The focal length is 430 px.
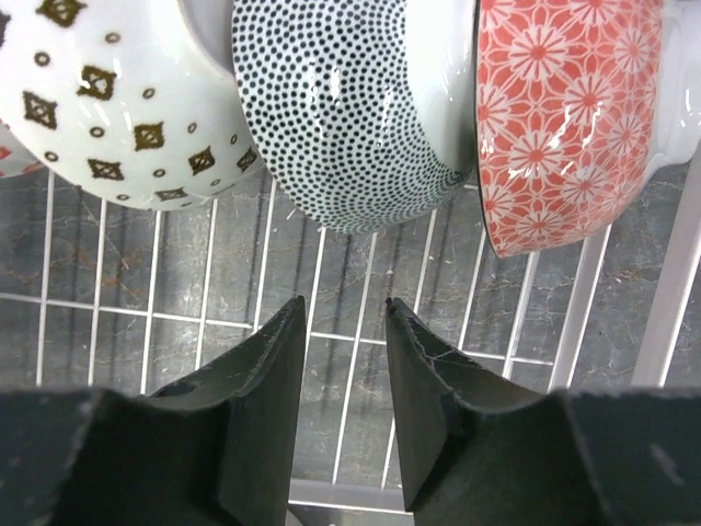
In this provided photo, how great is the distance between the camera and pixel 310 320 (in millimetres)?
261

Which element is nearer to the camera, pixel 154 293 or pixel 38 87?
pixel 38 87

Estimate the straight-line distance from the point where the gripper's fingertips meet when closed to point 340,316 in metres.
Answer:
0.11

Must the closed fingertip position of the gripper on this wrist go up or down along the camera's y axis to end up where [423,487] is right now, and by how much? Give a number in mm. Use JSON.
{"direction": "down", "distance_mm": 24}

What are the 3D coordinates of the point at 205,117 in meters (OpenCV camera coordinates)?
(-0.044, -0.045, 0.130)

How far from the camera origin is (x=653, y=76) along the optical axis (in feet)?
0.37

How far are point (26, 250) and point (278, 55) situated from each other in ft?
0.73

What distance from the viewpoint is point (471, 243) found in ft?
0.84

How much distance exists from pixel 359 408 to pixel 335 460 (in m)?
0.04

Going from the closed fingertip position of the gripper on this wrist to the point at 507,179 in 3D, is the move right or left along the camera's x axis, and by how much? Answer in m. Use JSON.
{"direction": "right", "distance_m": 0.047}

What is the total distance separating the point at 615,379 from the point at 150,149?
29.6 centimetres

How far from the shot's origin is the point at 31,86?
116 mm

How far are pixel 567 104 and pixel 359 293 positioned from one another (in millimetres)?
169

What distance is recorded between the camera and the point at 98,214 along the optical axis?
24.7 cm

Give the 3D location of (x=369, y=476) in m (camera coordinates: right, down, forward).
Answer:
(0.013, 0.139, 0.280)

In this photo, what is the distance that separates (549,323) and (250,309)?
186 millimetres

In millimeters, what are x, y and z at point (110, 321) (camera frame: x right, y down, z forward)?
(-146, 35, 258)

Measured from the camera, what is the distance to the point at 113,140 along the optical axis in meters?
0.12

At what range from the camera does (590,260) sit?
0.26 metres

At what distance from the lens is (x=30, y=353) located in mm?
259

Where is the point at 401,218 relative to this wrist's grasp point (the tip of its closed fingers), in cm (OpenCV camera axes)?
(2.0, -3.3, 0.6)

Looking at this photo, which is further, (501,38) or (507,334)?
(507,334)

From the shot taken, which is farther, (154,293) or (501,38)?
(154,293)

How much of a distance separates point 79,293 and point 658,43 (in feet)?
0.96

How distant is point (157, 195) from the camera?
0.15 m

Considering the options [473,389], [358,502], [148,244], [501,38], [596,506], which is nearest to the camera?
[596,506]

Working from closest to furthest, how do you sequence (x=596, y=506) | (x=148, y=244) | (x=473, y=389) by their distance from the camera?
(x=596, y=506)
(x=473, y=389)
(x=148, y=244)
